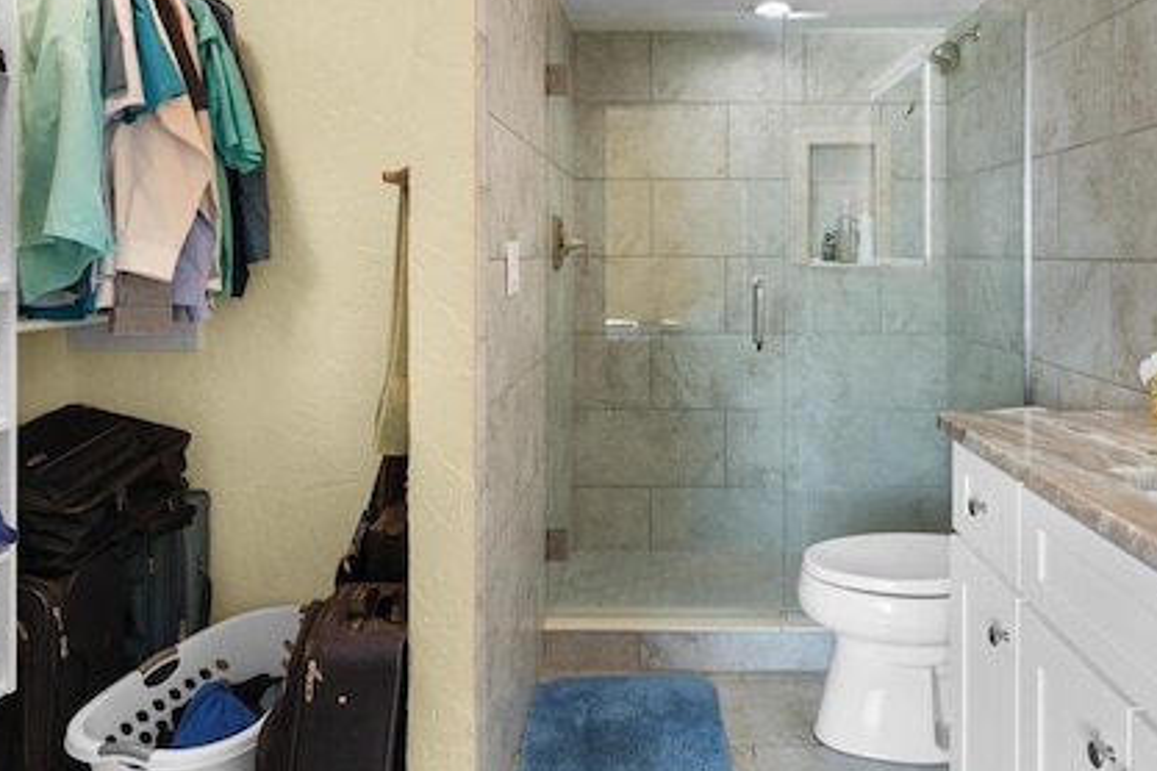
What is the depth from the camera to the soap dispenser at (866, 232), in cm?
319.5
